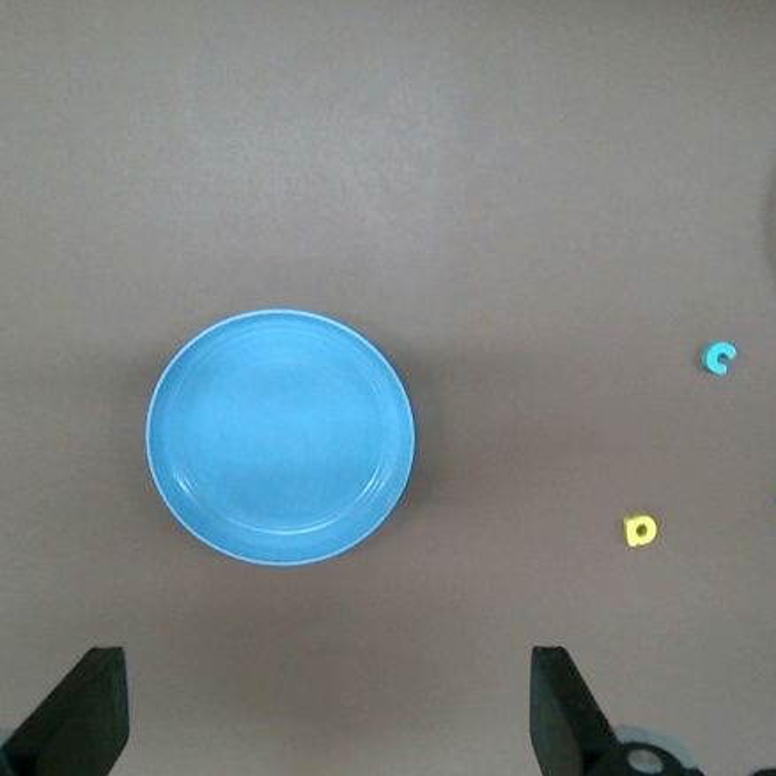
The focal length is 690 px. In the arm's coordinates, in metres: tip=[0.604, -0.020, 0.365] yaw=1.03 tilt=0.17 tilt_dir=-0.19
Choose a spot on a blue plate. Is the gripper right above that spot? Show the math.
Blue plate: pixel (280, 434)
Spot straight below the gripper: (330, 364)
Gap right in the picture ~ -0.039 m
Gap up in the picture ~ -0.053 m
Picture right, in the arm's axes = (cos(yaw), sin(yaw)) = (cos(1.03), sin(1.03)) = (0.515, 0.857)
Picture up, in the arm's axes = (-sin(yaw), cos(yaw)) = (-0.857, 0.515)
Move = gap right * picture right + gap up * picture up = -0.039 * (0.515, 0.857) + (-0.053) * (-0.857, 0.515) = (0.025, -0.061) m
New position = tip + move = (0.604, -0.020) + (0.025, -0.061) = (0.629, -0.081) m
Distance to move = sqrt(0.025**2 + (-0.061)**2) = 0.066 m
Lined up (within 0.02 m)? 0.066 >= 0.02, so no
